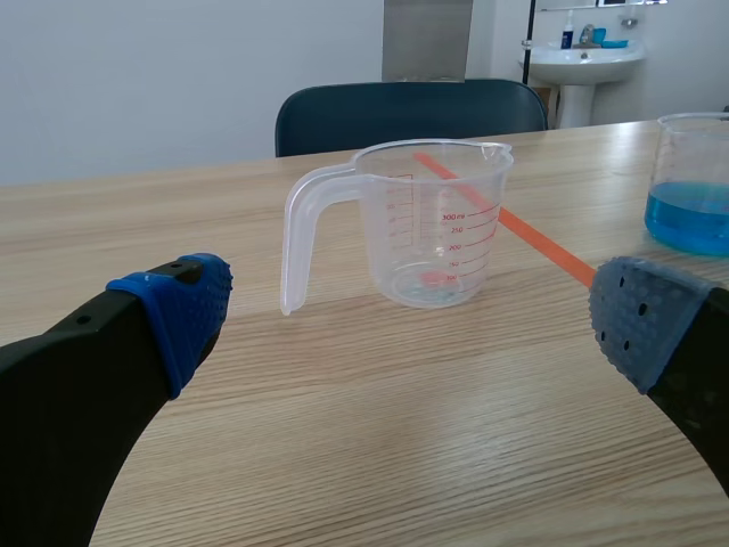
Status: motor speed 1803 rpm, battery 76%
(1) Which is at less depth: the surface at (295, 478) or the surface at (210, 227)?
Solution: the surface at (295, 478)
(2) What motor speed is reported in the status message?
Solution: 1803 rpm
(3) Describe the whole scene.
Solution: A clear plastic measuring cup with a handle and red markings stands on a light wooden table between two dark gripper fingers with blue and grey-blue tips. An orange strip runs across the table, and a clear container of blue liquid is at the right. A dark chair is behind the table, with a white sink in the background.
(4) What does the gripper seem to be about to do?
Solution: It seems to be about to grasp the clear measuring cup on the table.
(5) Find the difference in distance from the camera, the surface at (244, 199) versus the surface at (409, 308). In mm, please.
Solution: 193 millimetres
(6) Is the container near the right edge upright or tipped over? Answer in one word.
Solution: Upright
(7) camera to the dark chair at (410, 108) distance pls
In mm, please.
Solution: 731 millimetres
